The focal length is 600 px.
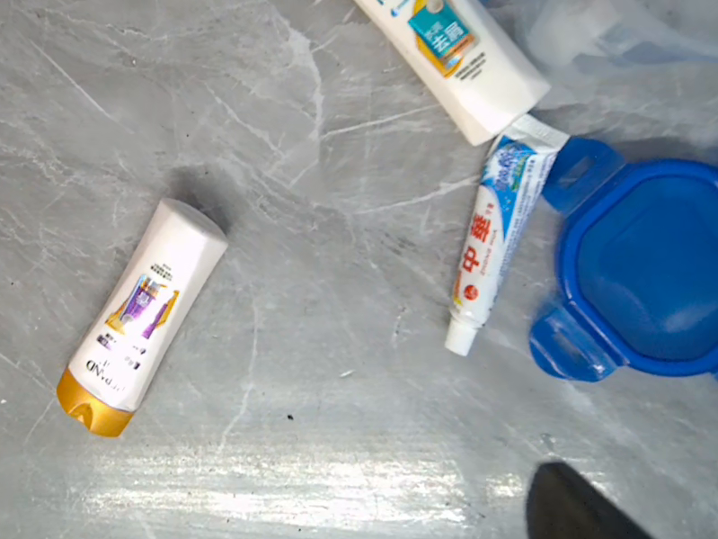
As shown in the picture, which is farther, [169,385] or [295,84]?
[169,385]

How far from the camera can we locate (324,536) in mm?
338

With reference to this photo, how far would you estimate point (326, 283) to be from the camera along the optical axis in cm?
31.5

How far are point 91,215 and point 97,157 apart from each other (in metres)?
0.030

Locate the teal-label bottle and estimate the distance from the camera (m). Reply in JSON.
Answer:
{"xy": [433, 7], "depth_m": 0.266}

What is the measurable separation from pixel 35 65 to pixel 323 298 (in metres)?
0.200

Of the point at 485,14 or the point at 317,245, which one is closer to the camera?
the point at 485,14

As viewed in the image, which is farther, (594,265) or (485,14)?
(594,265)

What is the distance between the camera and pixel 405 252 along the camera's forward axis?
0.310m

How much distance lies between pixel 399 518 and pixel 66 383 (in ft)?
0.587

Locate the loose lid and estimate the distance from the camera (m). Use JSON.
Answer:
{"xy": [673, 268], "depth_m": 0.298}

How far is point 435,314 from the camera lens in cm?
31.5

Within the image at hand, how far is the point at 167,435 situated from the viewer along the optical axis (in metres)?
0.334

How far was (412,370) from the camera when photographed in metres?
0.320

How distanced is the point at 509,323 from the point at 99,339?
7.89 inches

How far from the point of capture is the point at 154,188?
31.0cm

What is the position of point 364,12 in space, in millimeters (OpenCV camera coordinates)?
(2, -114, 278)

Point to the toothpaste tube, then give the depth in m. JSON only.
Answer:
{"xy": [497, 241], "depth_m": 0.291}

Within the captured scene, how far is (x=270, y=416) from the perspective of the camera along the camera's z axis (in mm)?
328

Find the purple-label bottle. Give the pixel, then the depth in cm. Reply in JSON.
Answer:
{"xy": [142, 316], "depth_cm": 29.5}

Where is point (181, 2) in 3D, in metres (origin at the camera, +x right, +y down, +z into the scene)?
(-0.093, -0.131, 0.292)
